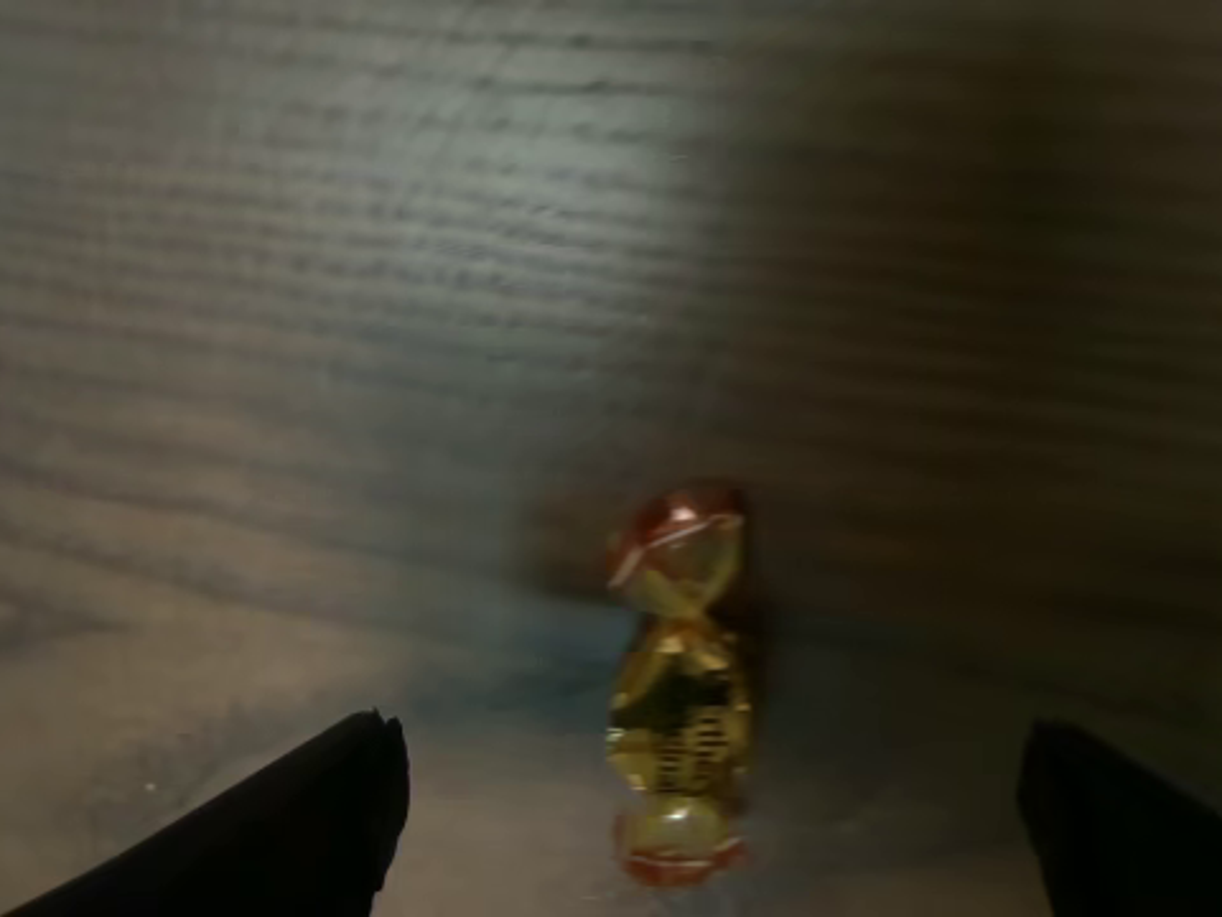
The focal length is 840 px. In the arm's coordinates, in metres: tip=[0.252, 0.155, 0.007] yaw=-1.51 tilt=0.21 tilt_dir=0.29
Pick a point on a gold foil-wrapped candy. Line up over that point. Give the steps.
Gold foil-wrapped candy: pixel (681, 694)
Going straight down, the gripper lands at: (733, 657)
Offset right in the picture ≈ -0.006 m
Offset up in the picture ≈ -0.005 m
Picture right, in the arm's axes = (cos(yaw), sin(yaw)) = (cos(-1.51), sin(-1.51)) = (0.061, -0.998)
Picture up, in the arm's axes = (-sin(yaw), cos(yaw)) = (0.998, 0.061)
Move = offset right × picture right + offset up × picture up = -0.006 × (0.061, -0.998) + (-0.005) × (0.998, 0.061) = (-0.005, 0.006) m
Goal = tip + move = (0.252, 0.155) + (-0.005, 0.006) = (0.247, 0.161) m
Length of the move = √((-0.005)² + 0.006²) = 0.008 m
Lined up already (within 0.02 m)? 0.008 < 0.02, so yes
